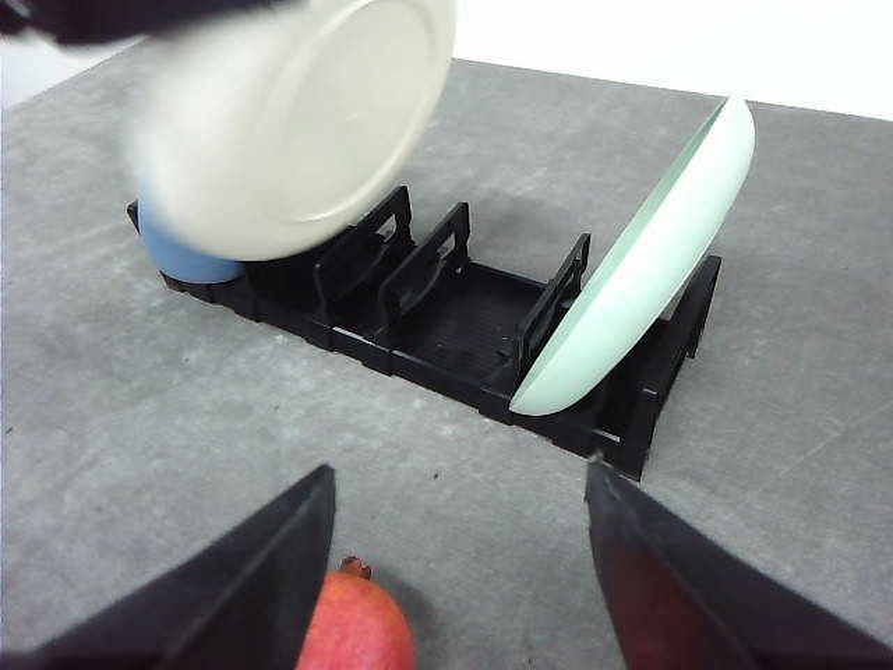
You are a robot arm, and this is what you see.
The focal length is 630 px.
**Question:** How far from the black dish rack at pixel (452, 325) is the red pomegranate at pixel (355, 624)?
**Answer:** 23.8 cm

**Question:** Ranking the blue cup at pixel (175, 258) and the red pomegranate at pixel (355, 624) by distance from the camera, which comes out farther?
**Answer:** the blue cup

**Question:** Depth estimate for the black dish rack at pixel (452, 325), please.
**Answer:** 45.6 cm

